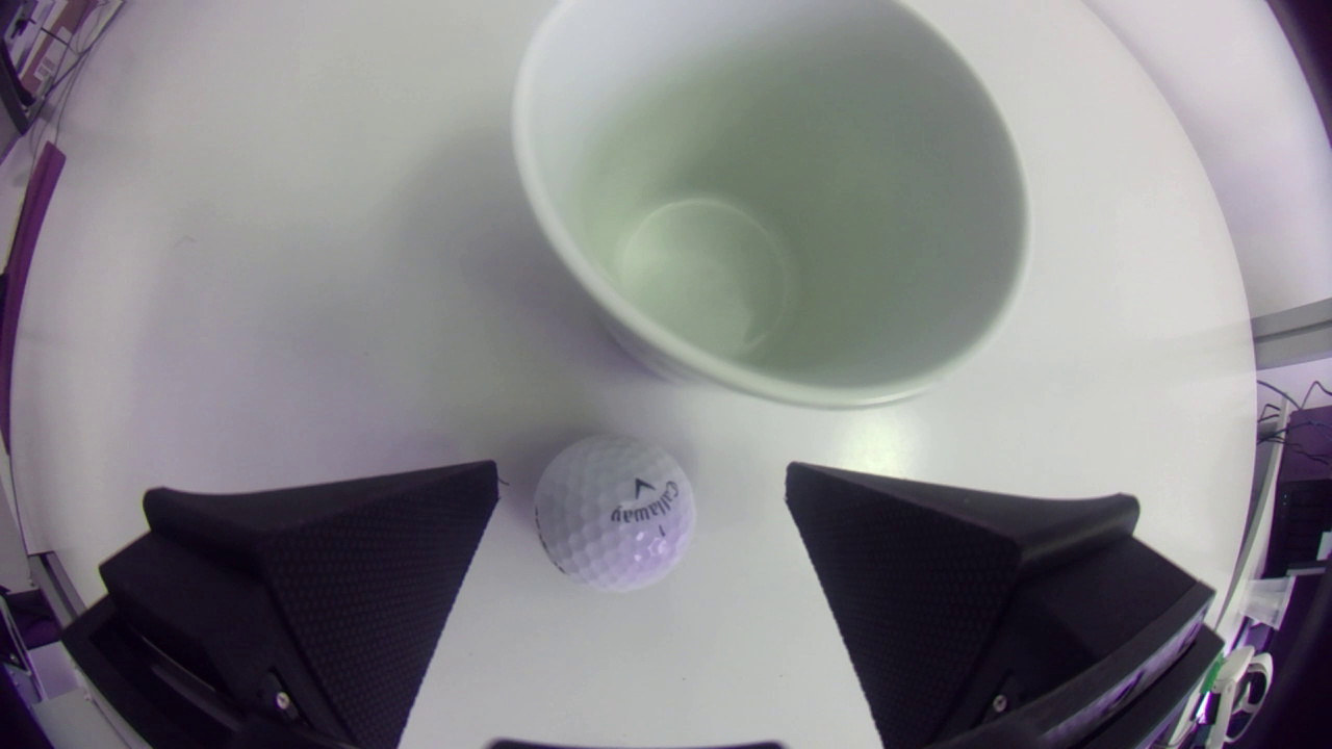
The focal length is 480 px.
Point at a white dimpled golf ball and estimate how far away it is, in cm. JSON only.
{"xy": [612, 487], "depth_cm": 10.7}
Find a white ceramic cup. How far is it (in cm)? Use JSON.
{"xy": [770, 168], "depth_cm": 12.4}
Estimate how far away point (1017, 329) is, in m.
0.160
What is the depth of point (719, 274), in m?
0.152
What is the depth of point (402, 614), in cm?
6.5
